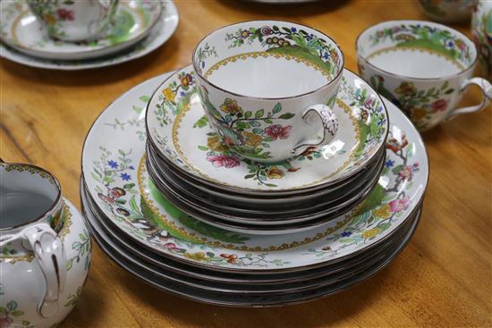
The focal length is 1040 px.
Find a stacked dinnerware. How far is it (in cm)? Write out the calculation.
Position in the image: (247, 177)
Edge pixels: (80, 185), (427, 169)
Size in the image = sqrt((427 - 80)^2 + (185 - 169)^2) = 347 px
Real size ≈ 21.5 cm
Depth = focal length * real size / size in the image = 1040 * 21.5 / 347 = 64.4 cm
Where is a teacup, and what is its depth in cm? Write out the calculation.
Position in the image: (269, 87)
Edge pixels: (196, 49), (337, 122)
Size in the image = sqrt((337 - 196)^2 + (122 - 49)^2) = 159 px
Real size ≈ 10.4 cm
Depth = focal length * real size / size in the image = 1040 * 10.4 / 159 = 68.0 cm
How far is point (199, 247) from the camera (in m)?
0.628
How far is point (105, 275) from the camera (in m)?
0.657
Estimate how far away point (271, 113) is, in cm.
62.5
